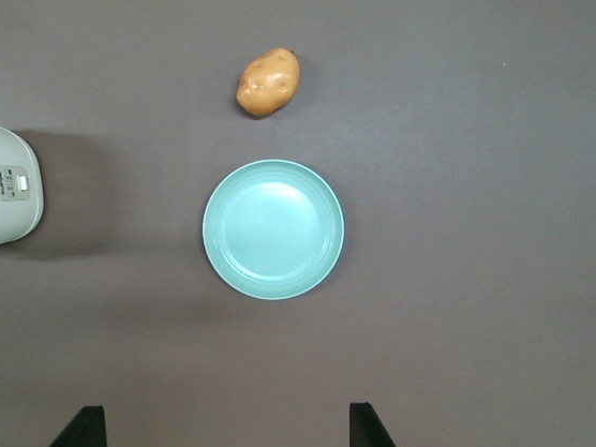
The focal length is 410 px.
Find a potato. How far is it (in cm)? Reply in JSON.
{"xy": [268, 83], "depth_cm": 51.4}
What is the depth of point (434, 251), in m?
0.600
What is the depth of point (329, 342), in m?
0.628
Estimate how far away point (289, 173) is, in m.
0.571
